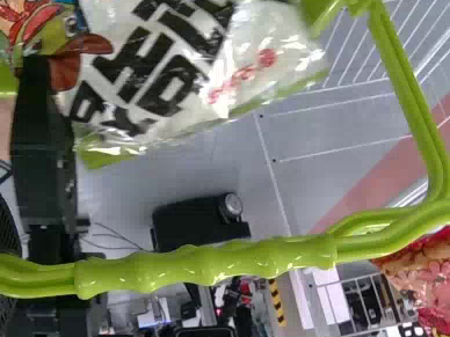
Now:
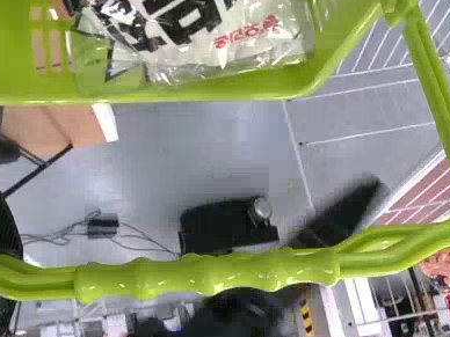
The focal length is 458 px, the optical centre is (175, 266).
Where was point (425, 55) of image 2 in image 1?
moved
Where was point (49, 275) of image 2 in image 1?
moved
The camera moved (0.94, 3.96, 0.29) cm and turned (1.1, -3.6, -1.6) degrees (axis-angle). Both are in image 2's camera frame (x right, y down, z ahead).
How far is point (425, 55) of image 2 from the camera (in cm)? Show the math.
Same point in image 1: it moved, so can't triangulate
Depth by eye ≈ 22.5 cm
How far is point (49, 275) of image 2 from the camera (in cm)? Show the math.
Same point in image 1: it moved, so can't triangulate
Depth by eye ≈ 16.5 cm
